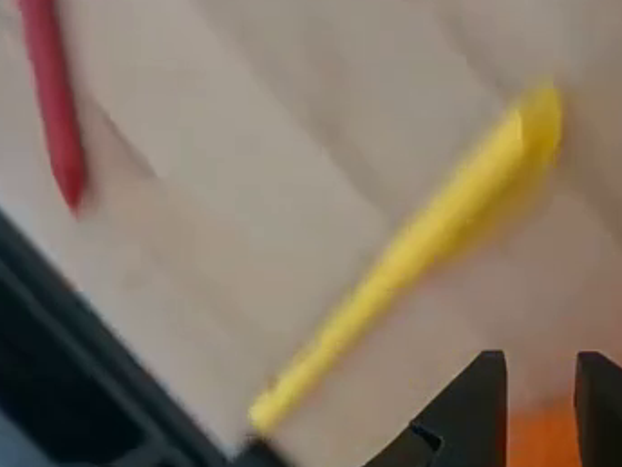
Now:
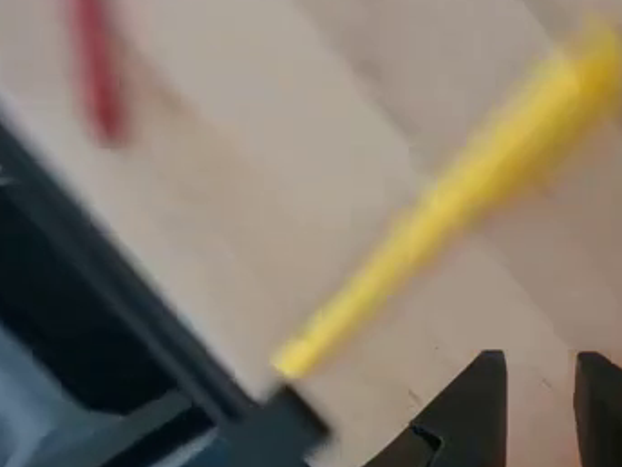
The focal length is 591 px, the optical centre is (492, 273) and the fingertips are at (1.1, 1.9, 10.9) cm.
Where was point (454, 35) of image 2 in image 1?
[405, 95]
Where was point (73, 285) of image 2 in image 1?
[42, 347]
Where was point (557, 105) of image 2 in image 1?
[503, 160]
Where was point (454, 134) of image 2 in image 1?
[411, 192]
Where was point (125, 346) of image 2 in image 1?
[95, 406]
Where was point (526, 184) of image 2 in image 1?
[478, 233]
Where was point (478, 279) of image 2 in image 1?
[436, 326]
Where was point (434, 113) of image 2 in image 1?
[389, 172]
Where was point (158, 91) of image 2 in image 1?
[123, 152]
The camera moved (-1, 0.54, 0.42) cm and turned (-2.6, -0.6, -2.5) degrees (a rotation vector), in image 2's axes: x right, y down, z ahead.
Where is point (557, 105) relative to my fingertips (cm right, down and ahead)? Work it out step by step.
Match in image 1: (503, 160)
Lens distortion: small
Corrected for the turn = (503, 160) rotated by (2.6, 0.6, 2.5) degrees = (515, 133)
Parallax in x = 515 - 557 = -42 px
Pixels from centre = 515 - 492 = 23 px
Depth = (focal length * move right - pixels from centre * move ahead) / parallax = (591 * (-1) - 23 * 0.42) / (-42) = (-591 - 9.66) / (-42) = -600.66 / (-42) = 14.3 cm
Right of the camera = (x - centre x) * depth / focal length = (557 - 492) * 14.3 / 591 = 1.6 cm
Down from the camera = (y - centre y) * depth / focal length = (105 - 273) * 14.3 / 591 = -4.1 cm
Offset = (right, down, depth) - fingertips = (1.6, -4.1, 14.3) - (1.1, 1.9, 10.9) = (0.5, -6.0, 3.4) cm
Would the fingertips close on that exact spot? no
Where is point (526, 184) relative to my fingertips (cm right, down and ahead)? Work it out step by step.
Match in image 1: (478, 233)
Lens distortion: small
Corrected for the turn = (478, 233) rotated by (2.6, 0.6, 2.5) degrees = (486, 206)
Parallax in x = 486 - 526 = -40 px
Pixels from centre = 486 - 492 = -6 px
Depth = (focal length * move right - pixels from centre * move ahead) / parallax = (591 * (-1) - (-6) * 0.42) / (-40) = (-591 - (-2.52)) / (-40) = -588.48 / (-40) = 14.7 cm
Right of the camera = (x - centre x) * depth / focal length = (526 - 492) * 14.7 / 591 = 0.8 cm
Down from the camera = (y - centre y) * depth / focal length = (184 - 273) * 14.7 / 591 = -2.2 cm
Offset = (right, down, depth) - fingertips = (0.8, -2.2, 14.7) - (1.1, 1.9, 10.9) = (-0.3, -4.1, 3.8) cm
Would the fingertips close on that exact spot? no
